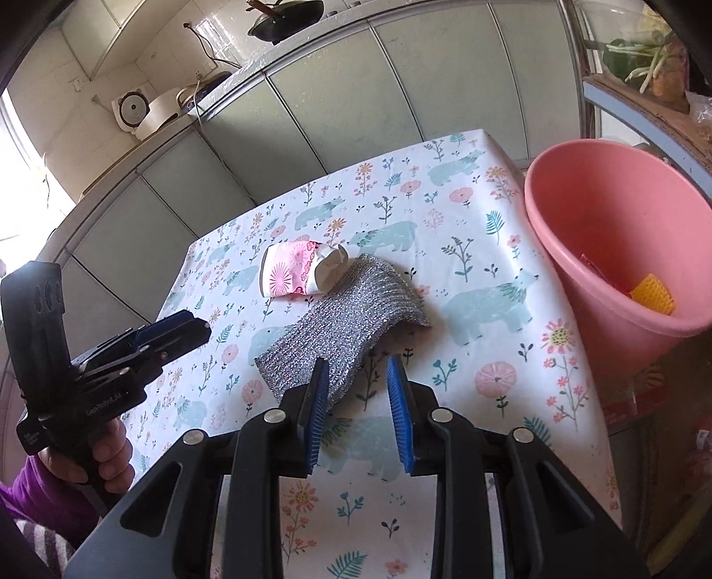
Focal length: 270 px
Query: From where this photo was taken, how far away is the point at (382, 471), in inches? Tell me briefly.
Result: Roughly 4.9 inches.
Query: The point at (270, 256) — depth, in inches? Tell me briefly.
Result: Depth: 9.5 inches.
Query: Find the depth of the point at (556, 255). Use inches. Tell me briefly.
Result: I'd say 5.6 inches.
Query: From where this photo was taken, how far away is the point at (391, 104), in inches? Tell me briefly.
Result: 29.9 inches, roughly.
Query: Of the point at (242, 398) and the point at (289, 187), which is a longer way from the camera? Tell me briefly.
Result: The point at (289, 187) is more distant.
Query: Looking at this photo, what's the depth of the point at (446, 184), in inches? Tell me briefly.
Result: The camera is 9.6 inches from the point at (446, 184).
